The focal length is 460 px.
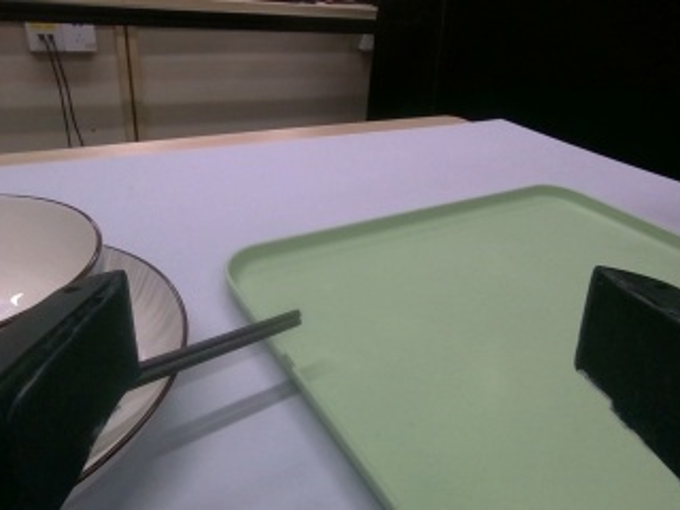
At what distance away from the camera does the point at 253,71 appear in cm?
164.8

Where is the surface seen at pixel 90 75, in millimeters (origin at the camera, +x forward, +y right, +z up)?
(1328, -753, 542)

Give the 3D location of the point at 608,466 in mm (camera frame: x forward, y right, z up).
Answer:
(212, 119, -94)

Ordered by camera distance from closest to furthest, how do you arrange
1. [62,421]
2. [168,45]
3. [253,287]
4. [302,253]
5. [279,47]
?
[62,421], [253,287], [302,253], [168,45], [279,47]

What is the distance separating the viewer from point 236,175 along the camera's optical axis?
438 mm

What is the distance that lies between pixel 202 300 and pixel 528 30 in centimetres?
103.3

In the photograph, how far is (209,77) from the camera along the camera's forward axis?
1.561m

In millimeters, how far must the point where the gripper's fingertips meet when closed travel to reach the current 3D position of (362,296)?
182

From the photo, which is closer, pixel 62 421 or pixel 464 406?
pixel 62 421

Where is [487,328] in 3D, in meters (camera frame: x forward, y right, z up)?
(0.285, 0.089, -0.044)

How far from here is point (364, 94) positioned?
78.38 inches

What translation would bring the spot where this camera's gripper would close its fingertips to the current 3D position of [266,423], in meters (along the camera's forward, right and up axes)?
(0.095, -0.036, -0.071)

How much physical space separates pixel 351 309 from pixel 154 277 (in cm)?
11.6

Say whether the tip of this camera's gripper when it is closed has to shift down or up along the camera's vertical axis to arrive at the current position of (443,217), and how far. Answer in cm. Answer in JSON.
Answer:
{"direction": "up", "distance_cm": 3.9}

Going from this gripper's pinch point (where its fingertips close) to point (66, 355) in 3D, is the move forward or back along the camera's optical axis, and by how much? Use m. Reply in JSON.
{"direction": "back", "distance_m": 0.048}

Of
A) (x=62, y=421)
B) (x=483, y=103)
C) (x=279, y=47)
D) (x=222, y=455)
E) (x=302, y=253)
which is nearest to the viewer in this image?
(x=62, y=421)

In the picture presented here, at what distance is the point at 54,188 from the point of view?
1.203ft

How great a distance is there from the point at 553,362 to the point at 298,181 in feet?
0.895

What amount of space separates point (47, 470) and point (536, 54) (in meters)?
1.155

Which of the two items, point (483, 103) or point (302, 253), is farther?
point (483, 103)

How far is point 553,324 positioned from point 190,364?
225 mm

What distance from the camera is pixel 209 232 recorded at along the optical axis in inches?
13.44

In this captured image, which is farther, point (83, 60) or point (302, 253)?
point (83, 60)

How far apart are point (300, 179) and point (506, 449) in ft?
1.010

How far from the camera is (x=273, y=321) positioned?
218 millimetres

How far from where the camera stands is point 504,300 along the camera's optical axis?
31.3 cm

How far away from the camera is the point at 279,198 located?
0.408 meters
